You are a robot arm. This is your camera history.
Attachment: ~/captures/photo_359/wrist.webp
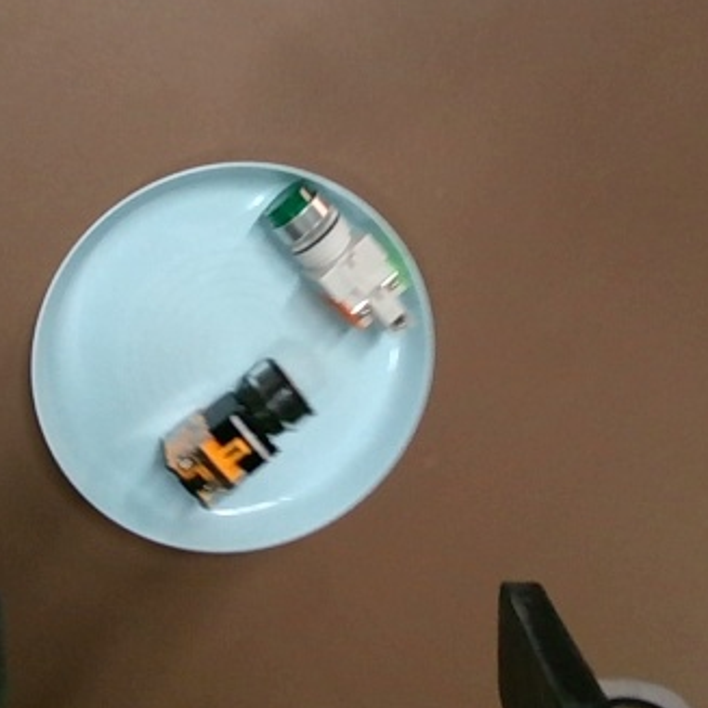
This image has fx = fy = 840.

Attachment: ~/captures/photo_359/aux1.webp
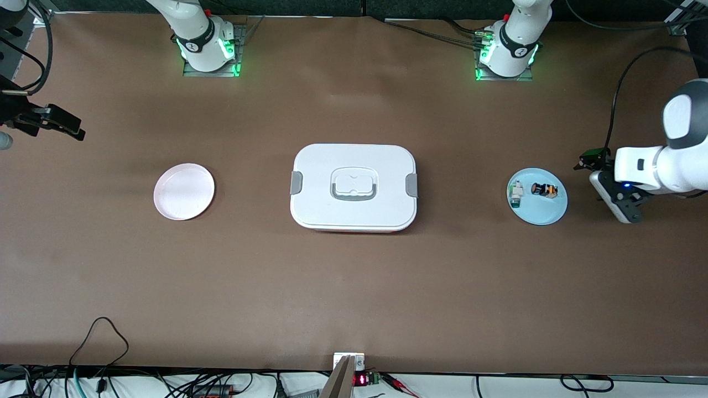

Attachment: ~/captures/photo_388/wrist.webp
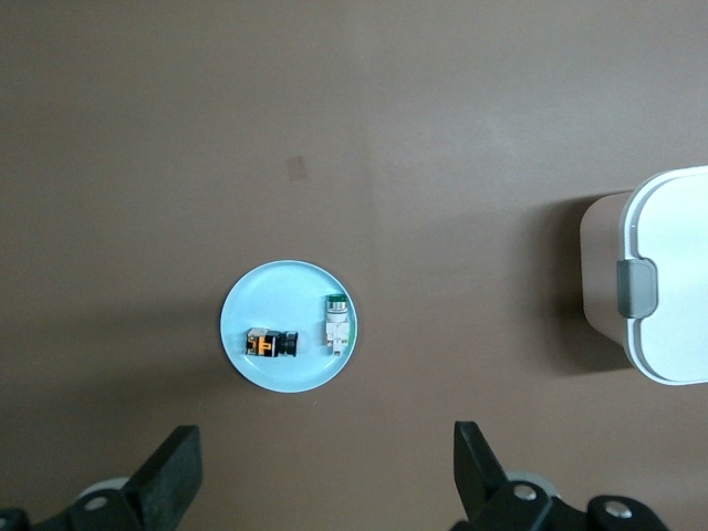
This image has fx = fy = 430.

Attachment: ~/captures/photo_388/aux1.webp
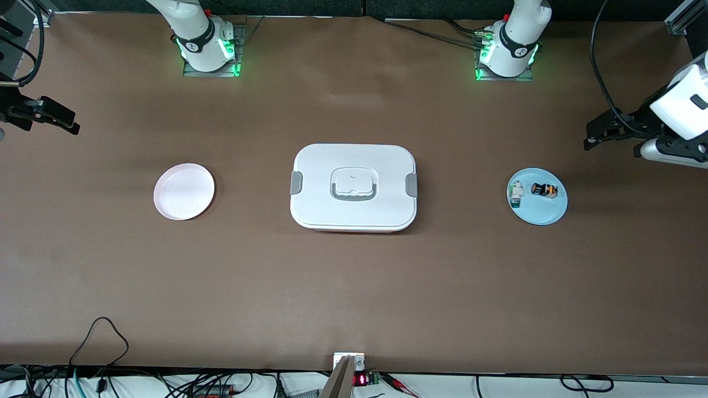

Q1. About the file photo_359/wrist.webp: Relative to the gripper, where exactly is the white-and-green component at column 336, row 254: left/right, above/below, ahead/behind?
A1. For the jaws to reach the white-and-green component at column 336, row 254, they need to travel 2.2 centimetres right, 5.8 centimetres up and 21.4 centimetres forward.

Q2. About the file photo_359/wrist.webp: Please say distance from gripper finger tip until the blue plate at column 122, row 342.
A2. The straight-line distance between the gripper tips and the blue plate at column 122, row 342 is 23.3 centimetres.

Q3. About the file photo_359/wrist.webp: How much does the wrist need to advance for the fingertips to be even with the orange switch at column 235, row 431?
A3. Depth-wise, along the approach, the orange switch at column 235, row 431 lies in front of the fingers by 20.8 centimetres.

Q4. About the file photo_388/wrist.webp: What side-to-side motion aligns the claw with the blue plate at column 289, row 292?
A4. The lateral offset of the blue plate at column 289, row 292 from the gripper fingertips is 8.4 centimetres left.

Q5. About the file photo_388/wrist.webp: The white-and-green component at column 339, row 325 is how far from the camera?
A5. Along the camera's viewing axis, the white-and-green component at column 339, row 325 is 56.8 centimetres out.

